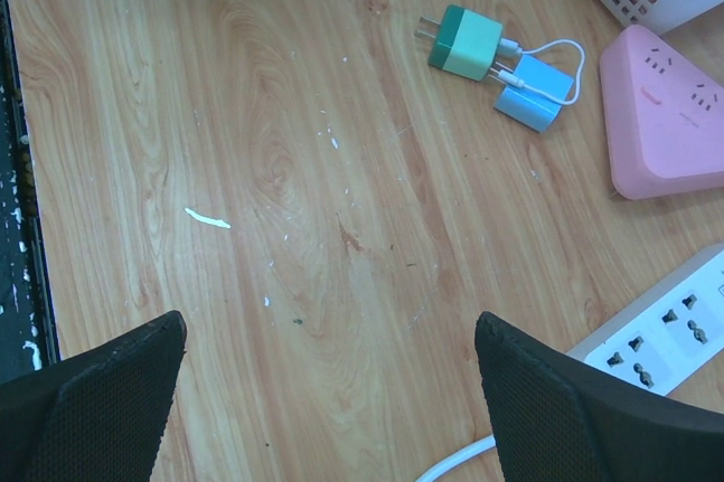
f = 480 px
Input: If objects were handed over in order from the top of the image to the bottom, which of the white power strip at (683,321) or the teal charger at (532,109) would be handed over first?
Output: the teal charger
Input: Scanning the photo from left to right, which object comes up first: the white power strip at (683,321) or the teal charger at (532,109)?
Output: the teal charger
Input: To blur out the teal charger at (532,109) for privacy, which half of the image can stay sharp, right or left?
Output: left
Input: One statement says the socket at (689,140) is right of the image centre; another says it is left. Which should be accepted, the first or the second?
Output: the first
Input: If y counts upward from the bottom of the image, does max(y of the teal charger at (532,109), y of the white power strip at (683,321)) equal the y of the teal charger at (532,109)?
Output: yes
